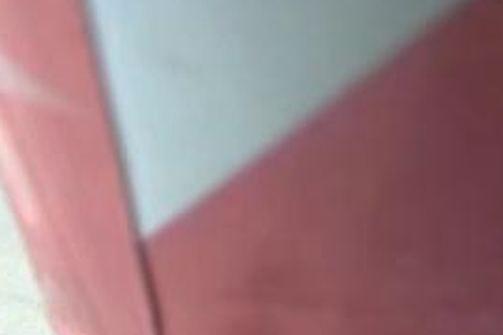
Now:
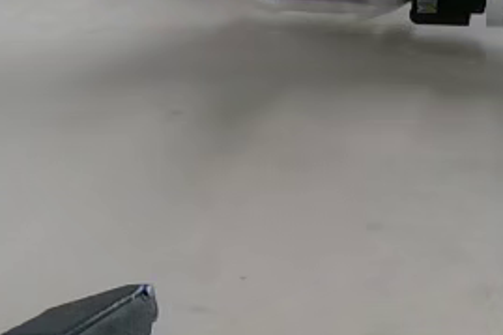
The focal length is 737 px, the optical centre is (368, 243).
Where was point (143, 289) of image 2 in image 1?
on the gripper
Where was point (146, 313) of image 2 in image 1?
on the gripper
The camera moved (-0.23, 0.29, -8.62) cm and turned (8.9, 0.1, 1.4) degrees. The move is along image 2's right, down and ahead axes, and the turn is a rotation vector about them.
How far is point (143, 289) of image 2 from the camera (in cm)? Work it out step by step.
Match in image 1: it moves with the camera, so can't triangulate
Depth: about 9.8 cm
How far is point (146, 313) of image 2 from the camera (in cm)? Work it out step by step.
Match in image 1: it moves with the camera, so can't triangulate
Depth: about 10.0 cm
